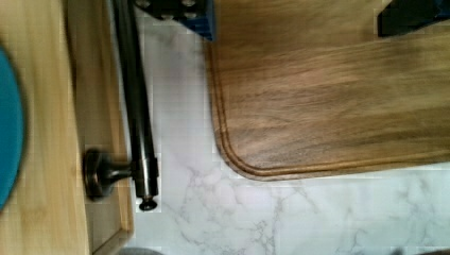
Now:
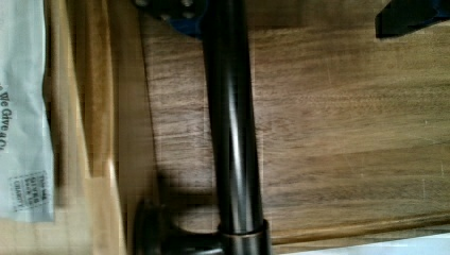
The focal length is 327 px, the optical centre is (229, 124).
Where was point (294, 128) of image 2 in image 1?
[381, 96]
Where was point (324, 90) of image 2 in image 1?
[397, 74]
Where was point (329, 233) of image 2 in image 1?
[406, 158]
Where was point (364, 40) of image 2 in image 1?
[418, 45]
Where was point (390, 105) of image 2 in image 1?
[436, 81]
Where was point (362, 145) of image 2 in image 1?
[422, 105]
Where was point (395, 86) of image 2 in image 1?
[438, 70]
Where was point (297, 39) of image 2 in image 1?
[379, 46]
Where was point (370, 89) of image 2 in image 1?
[424, 72]
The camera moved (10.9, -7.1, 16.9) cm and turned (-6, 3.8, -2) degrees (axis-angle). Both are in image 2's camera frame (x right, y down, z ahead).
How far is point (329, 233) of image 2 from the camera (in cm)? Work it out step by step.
Match in image 1: (406, 158)
Lens distortion: small
Without the rotation = (406, 158) rotated by (6, -3.8, 2) degrees = (377, 129)
Parallax in y = 129 − 233 = -104 px
Pixels from centre = 129 − 124 = 5 px
Depth = (focal length × move down − pixels from centre × move ahead) ÷ parallax = (327 × (-7.1) − 5 × 16.9) ÷ (-104) = (-2321.7 − 84.5) ÷ (-104) = -2406.2 ÷ (-104) = 23.1 cm
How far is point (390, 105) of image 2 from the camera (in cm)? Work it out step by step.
Match in image 1: (436, 81)
Lens distortion: small
Without the rotation = (436, 81) rotated by (6, -3.8, 2) degrees = (412, 55)
Parallax in y = 55 − 105 = -50 px
Pixels from centre = 55 − 124 = -69 px
Depth = (focal length × move down − pixels from centre × move ahead) ÷ parallax = (327 × (-7.1) − (-69) × 16.9) ÷ (-50) = (-2321.7 − (-1166.1)) ÷ (-50) = -1155.6 ÷ (-50) = 23.1 cm
